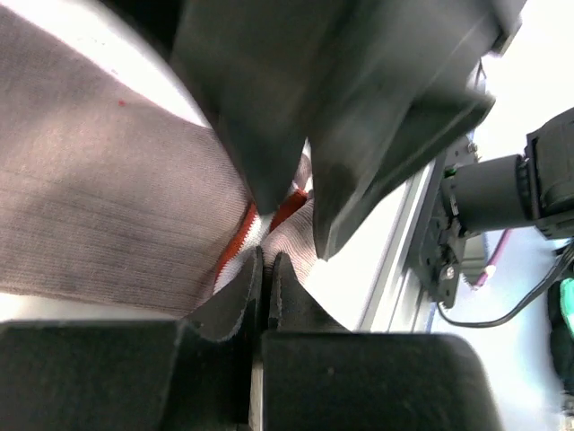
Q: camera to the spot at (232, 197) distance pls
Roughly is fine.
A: Approx. 167 millimetres.
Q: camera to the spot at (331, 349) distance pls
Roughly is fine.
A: Approx. 32 millimetres.
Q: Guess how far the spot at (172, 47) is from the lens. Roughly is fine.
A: Approx. 79 millimetres.
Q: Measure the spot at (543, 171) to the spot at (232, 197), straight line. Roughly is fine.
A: Approx. 229 millimetres.
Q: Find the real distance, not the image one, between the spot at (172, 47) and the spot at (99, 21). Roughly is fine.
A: Approx. 81 millimetres.
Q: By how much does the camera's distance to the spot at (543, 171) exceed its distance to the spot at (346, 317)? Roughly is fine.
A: Approx. 39 millimetres.
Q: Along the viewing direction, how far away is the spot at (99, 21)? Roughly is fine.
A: Approx. 134 millimetres.
